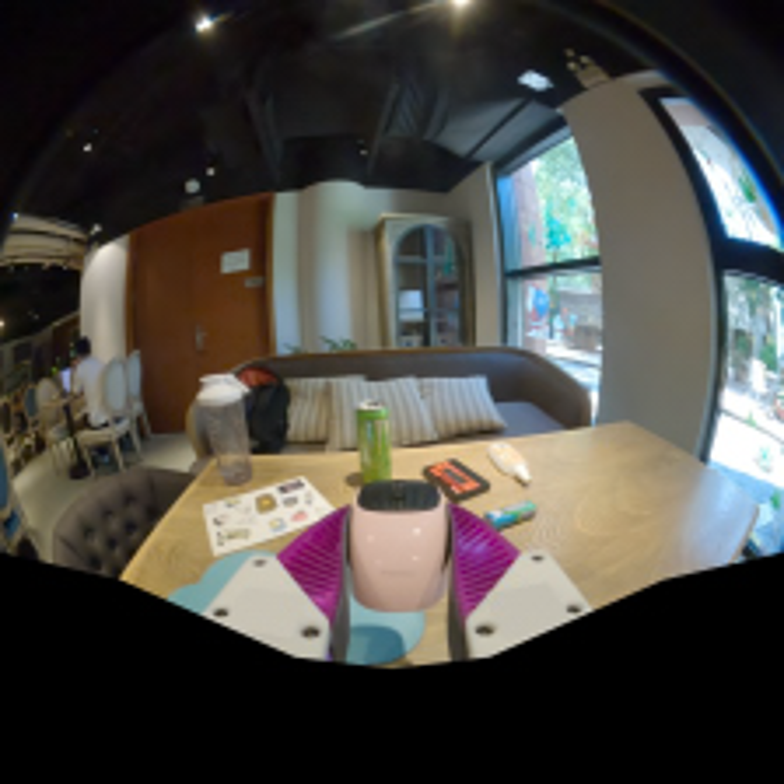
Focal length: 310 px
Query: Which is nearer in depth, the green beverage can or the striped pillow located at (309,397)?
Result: The green beverage can
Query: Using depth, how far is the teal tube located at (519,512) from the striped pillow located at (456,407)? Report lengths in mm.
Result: About 949 millimeters
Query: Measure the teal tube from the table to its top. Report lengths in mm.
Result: About 24 millimeters
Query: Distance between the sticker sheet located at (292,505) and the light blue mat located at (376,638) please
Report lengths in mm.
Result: About 295 millimeters
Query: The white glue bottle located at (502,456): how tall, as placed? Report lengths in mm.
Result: About 20 millimeters
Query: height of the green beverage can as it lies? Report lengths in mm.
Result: About 149 millimeters
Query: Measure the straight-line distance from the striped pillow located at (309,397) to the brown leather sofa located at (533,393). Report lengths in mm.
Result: About 1134 millimeters
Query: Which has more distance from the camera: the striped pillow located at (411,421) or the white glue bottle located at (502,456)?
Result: The striped pillow
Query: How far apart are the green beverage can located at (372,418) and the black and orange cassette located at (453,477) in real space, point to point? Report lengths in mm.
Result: About 181 millimeters
